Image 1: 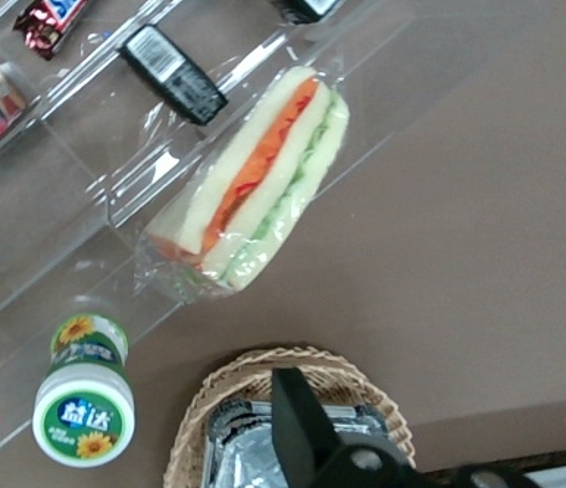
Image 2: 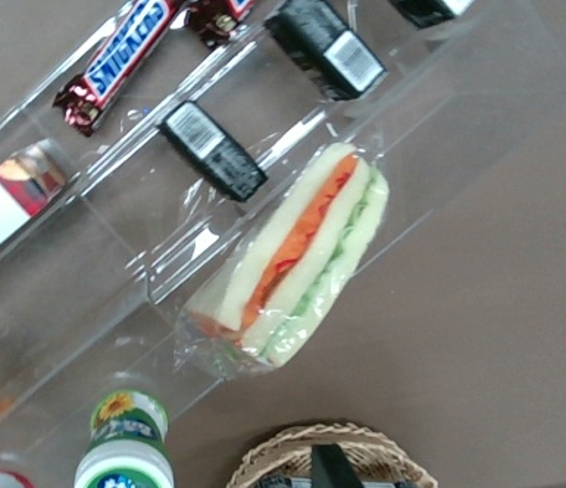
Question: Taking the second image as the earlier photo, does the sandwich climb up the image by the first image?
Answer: yes

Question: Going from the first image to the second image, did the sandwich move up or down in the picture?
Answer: down

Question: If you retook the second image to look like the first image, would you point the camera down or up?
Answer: down

